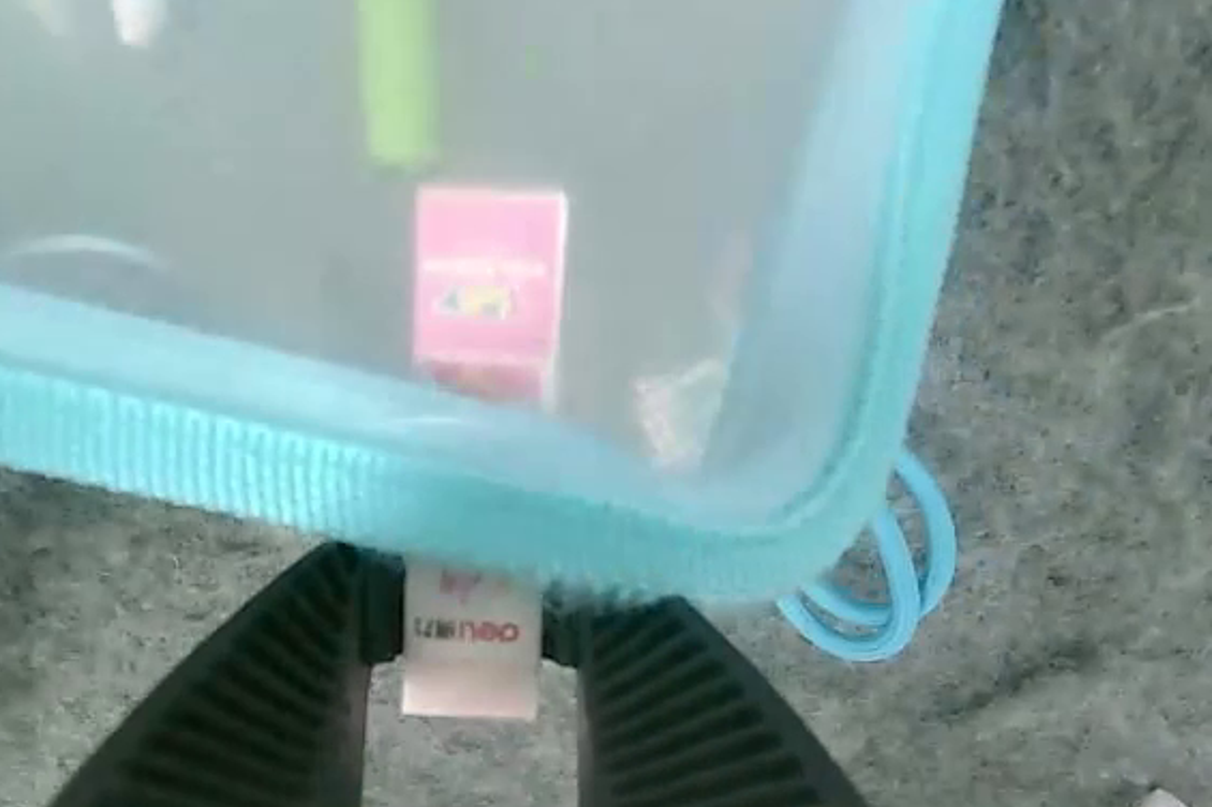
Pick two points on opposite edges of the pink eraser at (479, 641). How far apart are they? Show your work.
Real size ≈ 1.7 cm
Opposite edges: (404, 638), (541, 644)
Size in pixels = √((541 - 404)² + (644 - 638)²) = 137 px
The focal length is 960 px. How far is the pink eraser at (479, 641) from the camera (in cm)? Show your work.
Depth = focal length × real size / size in pixels = 960 × 1.7 / 137 = 11.9 cm
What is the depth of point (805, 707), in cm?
24.1
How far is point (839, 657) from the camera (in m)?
0.235
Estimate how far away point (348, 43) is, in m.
0.161
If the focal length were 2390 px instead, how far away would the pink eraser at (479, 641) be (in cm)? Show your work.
Depth = focal length × real size / size in pixels = 2390 × 1.7 / 137 = 29.7 cm
